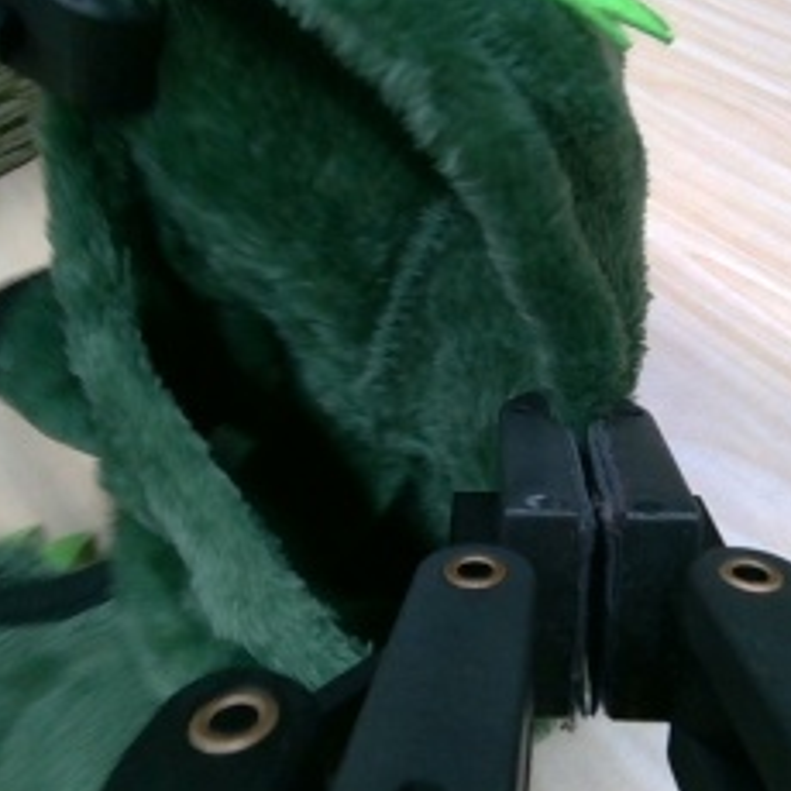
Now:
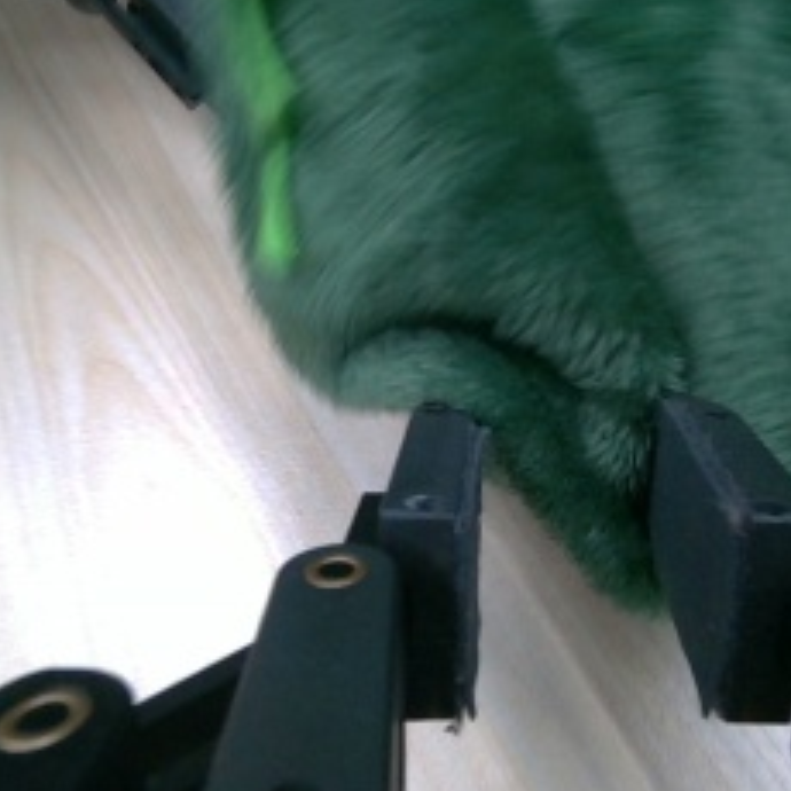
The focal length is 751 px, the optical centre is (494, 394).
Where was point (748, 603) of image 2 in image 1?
on the gripper
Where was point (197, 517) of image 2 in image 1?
out of view
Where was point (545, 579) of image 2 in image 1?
out of view
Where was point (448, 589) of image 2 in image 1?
on the gripper
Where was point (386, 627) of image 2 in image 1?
on the gripper
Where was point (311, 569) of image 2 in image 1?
on the gripper
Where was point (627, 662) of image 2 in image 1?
out of view
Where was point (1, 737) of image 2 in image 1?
on the gripper
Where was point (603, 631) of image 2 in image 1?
out of view
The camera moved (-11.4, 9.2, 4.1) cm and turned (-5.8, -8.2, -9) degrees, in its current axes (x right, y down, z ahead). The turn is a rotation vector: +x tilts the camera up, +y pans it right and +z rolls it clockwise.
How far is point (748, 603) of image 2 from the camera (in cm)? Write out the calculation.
Same point in image 1: it moves with the camera, so can't triangulate
Depth by eye ≈ 7.0 cm
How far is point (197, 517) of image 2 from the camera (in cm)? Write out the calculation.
Same point in image 1: out of view, so can't triangulate
Depth by eye ≈ 15.2 cm
